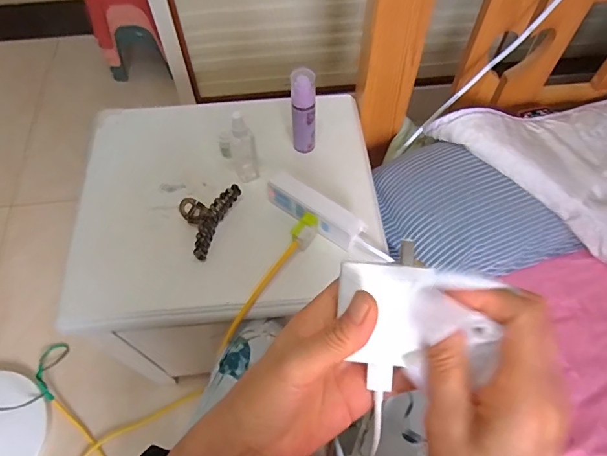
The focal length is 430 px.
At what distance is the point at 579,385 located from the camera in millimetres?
655

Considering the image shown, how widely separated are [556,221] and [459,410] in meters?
0.65

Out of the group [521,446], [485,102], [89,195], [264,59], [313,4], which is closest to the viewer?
[521,446]

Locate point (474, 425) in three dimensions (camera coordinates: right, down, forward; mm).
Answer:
(83, 96, 211)

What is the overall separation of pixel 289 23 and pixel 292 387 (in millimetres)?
1053

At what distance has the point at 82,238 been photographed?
0.64 m

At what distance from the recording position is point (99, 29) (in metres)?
1.27

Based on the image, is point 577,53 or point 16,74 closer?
point 577,53

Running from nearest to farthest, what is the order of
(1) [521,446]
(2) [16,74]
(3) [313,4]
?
(1) [521,446] → (3) [313,4] → (2) [16,74]

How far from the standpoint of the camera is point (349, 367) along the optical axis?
0.27m

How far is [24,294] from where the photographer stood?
1.14 metres

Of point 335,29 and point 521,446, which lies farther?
point 335,29

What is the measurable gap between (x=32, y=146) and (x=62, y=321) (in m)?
0.90

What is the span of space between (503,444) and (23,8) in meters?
2.13

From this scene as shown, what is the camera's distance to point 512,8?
663 millimetres

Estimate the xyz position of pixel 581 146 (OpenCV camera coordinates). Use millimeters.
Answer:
(476, -139, 745)

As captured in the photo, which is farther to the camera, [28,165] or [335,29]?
[28,165]

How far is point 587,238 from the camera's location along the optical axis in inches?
28.32

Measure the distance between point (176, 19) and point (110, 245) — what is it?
641 mm

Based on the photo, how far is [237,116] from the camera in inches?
23.98

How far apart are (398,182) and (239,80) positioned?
64.5 cm

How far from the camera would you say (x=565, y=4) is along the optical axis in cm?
68.5

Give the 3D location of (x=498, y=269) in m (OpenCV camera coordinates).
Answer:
(0.319, 0.068, 0.711)
